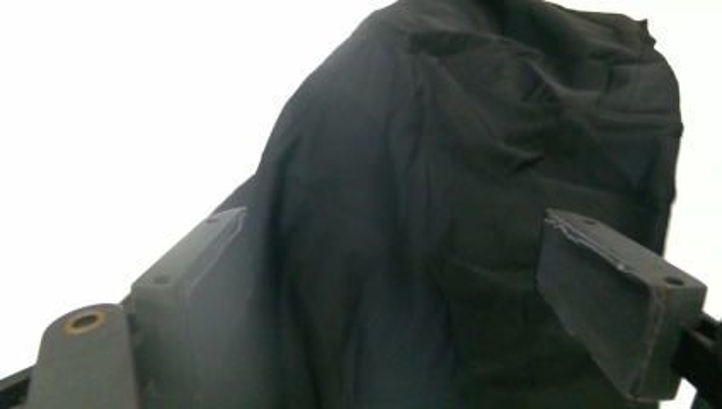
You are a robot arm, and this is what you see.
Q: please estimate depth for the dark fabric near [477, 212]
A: 167 mm from the camera.
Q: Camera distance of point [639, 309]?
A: Roughly 65 mm.
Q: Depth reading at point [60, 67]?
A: I'd estimate 235 mm.
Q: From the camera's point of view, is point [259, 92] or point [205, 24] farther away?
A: Point [205, 24] is farther.
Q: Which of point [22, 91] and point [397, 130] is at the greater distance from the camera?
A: I'd go with point [22, 91].
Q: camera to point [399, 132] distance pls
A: I'd estimate 184 mm.
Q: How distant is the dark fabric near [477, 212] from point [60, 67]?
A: About 270 mm, straight-line.
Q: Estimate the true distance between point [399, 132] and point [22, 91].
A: Somewhere around 230 mm.
